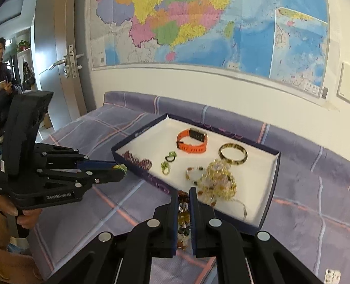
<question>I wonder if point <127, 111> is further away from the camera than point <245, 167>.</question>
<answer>yep</answer>
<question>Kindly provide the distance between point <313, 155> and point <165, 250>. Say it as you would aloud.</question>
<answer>forty-one centimetres</answer>
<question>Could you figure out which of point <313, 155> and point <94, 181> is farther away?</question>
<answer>point <313, 155></answer>
